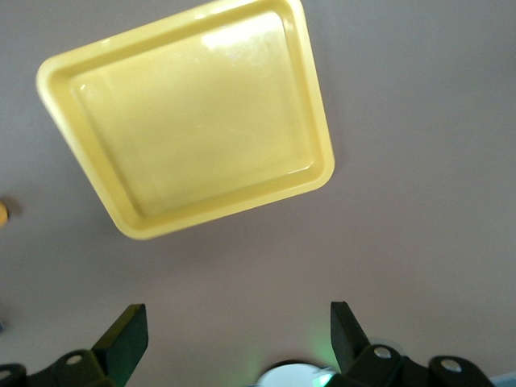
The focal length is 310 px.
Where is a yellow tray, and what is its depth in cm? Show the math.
Position in the image: (189, 114)
Opposite edges: (73, 152), (316, 80)
Apparent span = √((316 - 73)² + (152 - 80)²) = 253 px
Actual span ≈ 32.9 cm
Distance = focal length · actual span / apparent span = 310 · 32.9 / 253 = 40.3 cm
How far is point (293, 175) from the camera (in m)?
0.465
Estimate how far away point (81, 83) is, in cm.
39.9
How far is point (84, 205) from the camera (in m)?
0.473
